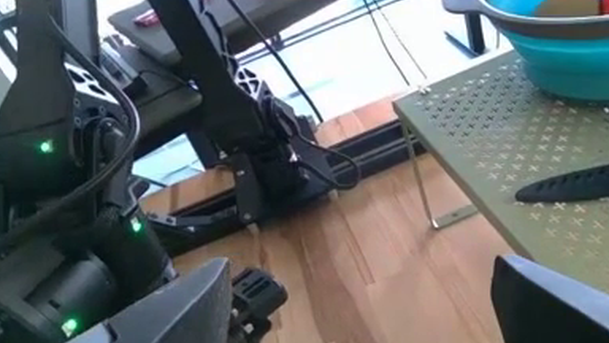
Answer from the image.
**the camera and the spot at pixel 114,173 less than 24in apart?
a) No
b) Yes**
b

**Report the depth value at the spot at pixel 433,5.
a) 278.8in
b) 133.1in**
b

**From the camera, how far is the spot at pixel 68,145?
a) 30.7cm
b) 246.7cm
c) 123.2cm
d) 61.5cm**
a

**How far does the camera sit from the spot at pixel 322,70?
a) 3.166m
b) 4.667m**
a

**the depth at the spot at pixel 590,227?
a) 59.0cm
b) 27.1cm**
b

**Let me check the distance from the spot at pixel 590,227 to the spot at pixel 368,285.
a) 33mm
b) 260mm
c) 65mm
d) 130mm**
b

